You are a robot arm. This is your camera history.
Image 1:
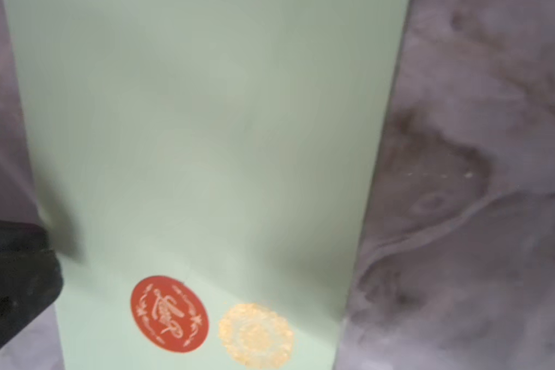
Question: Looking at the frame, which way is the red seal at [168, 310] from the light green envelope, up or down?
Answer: down

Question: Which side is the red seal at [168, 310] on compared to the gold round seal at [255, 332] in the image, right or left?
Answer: left

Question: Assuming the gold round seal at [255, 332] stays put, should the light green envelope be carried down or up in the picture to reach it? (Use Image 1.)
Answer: down

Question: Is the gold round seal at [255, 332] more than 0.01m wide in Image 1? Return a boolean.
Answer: True

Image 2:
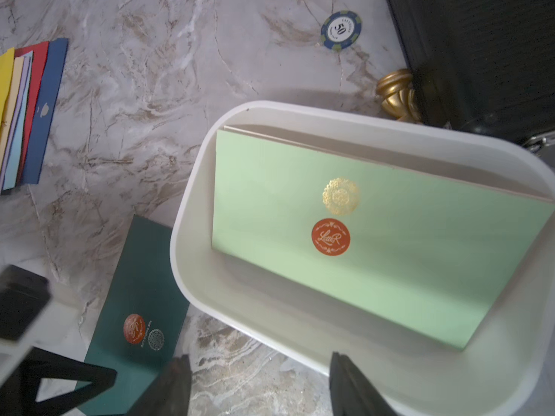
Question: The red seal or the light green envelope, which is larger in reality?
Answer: light green envelope

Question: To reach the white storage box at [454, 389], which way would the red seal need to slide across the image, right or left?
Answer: right

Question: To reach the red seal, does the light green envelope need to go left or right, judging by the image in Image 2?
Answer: left

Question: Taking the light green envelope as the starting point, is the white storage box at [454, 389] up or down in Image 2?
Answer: down

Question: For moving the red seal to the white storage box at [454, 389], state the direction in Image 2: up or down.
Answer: down

